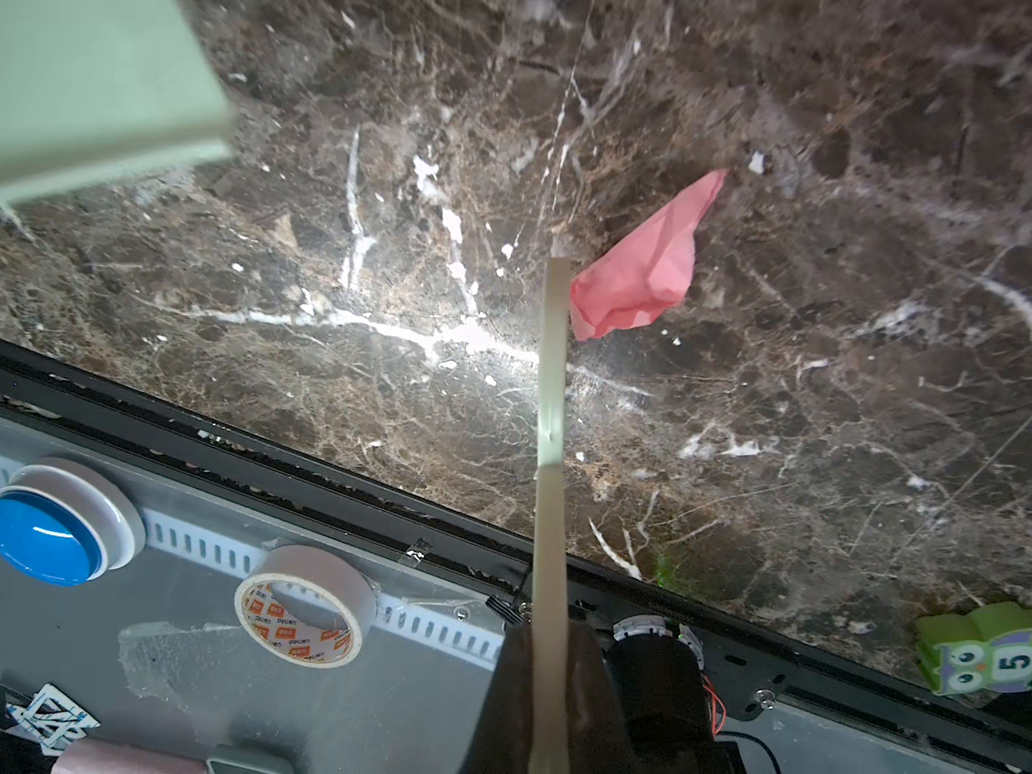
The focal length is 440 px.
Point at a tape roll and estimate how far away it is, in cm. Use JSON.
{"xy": [327, 578], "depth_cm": 29.2}
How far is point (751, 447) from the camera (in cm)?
24.2
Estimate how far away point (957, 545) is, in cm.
25.3
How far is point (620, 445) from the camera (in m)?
0.25
